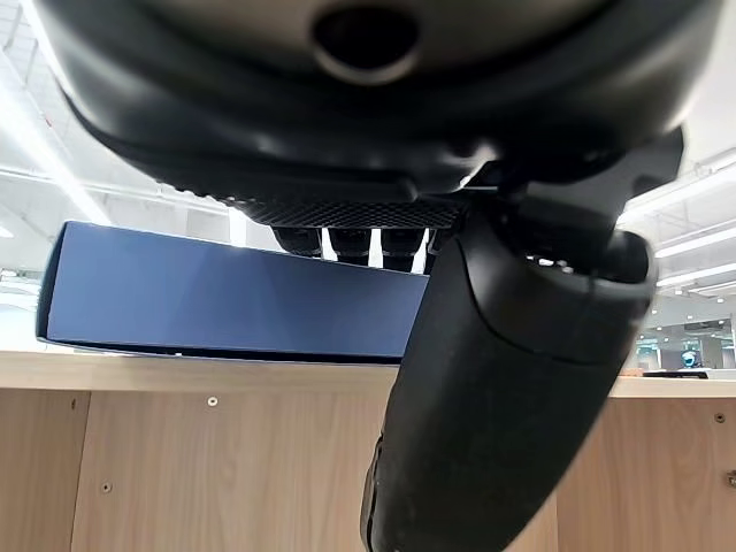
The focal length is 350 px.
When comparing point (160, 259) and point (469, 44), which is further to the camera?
point (160, 259)

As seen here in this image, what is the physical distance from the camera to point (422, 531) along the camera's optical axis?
75 mm

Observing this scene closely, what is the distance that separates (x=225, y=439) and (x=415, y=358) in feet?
1.346

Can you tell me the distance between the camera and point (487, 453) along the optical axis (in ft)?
0.209

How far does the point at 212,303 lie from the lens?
0.108 metres

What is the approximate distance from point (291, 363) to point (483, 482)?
0.294ft

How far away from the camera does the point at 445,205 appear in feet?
0.243

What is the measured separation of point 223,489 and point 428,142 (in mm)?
461

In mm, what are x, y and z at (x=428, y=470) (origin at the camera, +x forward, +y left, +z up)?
(68, -8, -35)

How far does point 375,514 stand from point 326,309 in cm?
6.1

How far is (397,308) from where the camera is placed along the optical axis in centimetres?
12.9

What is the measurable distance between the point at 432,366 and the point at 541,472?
2.7 cm

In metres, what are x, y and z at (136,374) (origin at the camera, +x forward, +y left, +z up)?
(0.152, 0.106, -0.036)

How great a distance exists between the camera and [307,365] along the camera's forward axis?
0.138m

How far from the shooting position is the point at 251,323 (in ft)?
0.364

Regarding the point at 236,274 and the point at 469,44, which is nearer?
the point at 469,44

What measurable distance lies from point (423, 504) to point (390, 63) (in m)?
0.076

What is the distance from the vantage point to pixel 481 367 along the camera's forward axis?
5.8 centimetres

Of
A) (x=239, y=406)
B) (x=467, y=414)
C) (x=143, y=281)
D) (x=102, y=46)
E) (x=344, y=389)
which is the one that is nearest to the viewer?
(x=102, y=46)

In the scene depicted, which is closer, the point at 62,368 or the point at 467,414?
the point at 467,414

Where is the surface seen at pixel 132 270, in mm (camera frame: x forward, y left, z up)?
(102, 72, 6)

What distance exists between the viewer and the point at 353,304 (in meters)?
0.124

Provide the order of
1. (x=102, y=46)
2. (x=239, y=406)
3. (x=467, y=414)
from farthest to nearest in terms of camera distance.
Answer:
1. (x=239, y=406)
2. (x=467, y=414)
3. (x=102, y=46)
